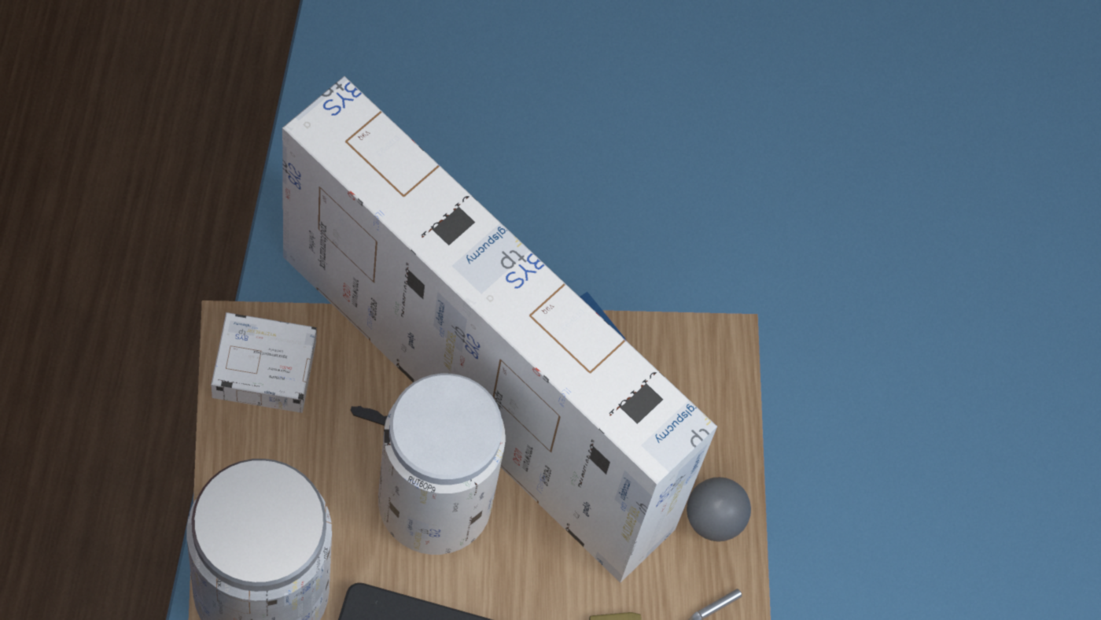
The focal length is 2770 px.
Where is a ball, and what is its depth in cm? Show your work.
Pixel: (719, 509)
Endpoints: (686, 509), (750, 509)
Apparent span = 750 - 686 = 64 px
Physical span ~ 4.2 cm
Distance = focal length * physical span / apparent span = 2770 * 4.2 / 64 = 181.8 cm
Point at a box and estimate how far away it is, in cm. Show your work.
Pixel: (488, 326)
Endpoints: (282, 131), (680, 515)
Apparent span = sqrt((680 - 282)**2 + (515 - 131)**2) = 553 px
Physical span ~ 35.6 cm
Distance = focal length * physical span / apparent span = 2770 * 35.6 / 553 = 178.3 cm
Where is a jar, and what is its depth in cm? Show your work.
Pixel: (440, 463)
Endpoints: (382, 454), (498, 473)
Apparent span = sqrt((498 - 382)**2 + (473 - 454)**2) = 118 px
Physical span ~ 7.3 cm
Distance = focal length * physical span / apparent span = 2770 * 7.3 / 118 = 171.4 cm
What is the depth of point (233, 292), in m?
2.617
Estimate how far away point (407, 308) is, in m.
1.778
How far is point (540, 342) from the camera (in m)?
1.681
